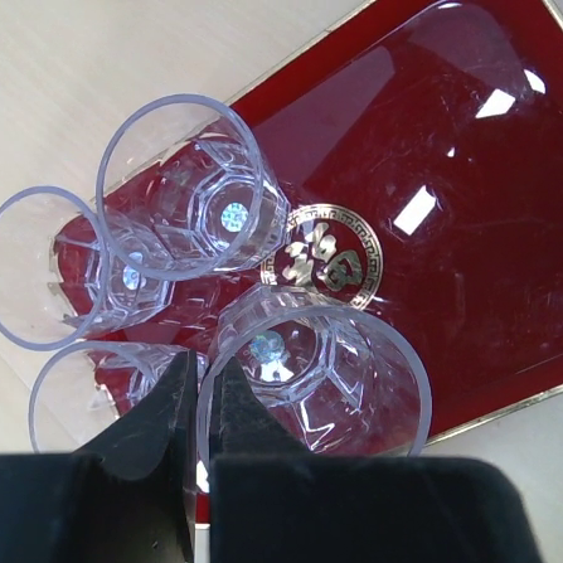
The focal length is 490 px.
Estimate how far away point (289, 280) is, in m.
0.227
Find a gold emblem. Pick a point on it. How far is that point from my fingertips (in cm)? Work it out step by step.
Where the fingertips would meet: pixel (209, 363), depth ≈ 14.9 cm
Gold emblem: pixel (310, 263), depth ≈ 22.3 cm
Forward = object depth − fingertip depth = 22.3 − 14.9 = 7.4 cm
Right of the fingertips ≈ 4.3 cm
Down from the fingertips ≈ -3.7 cm
Straight-line distance = √(forward² + right² + down²) = √(7.4² + 4.3² + (-3.7)²) = 9.3 cm
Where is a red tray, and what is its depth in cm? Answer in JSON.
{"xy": [450, 135], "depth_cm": 20.1}
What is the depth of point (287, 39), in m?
0.229
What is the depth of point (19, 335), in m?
0.198
